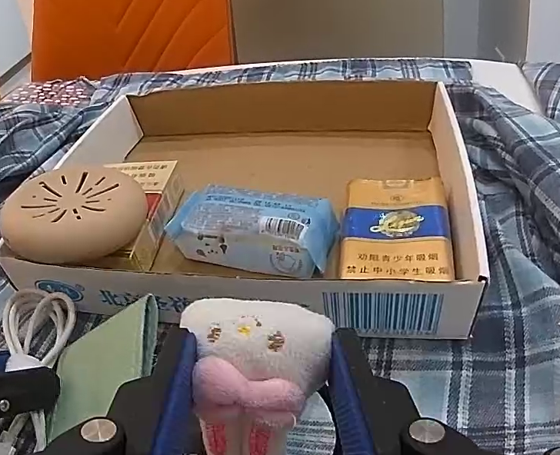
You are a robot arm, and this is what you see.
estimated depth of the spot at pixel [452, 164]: 25.0 centimeters
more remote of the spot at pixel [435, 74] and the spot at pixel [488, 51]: The spot at pixel [488, 51]
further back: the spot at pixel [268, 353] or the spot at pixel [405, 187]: The spot at pixel [405, 187]
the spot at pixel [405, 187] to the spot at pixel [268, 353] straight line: 16.6 centimeters
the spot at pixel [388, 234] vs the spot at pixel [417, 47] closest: The spot at pixel [388, 234]
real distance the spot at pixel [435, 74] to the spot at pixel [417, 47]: 68.4 centimeters
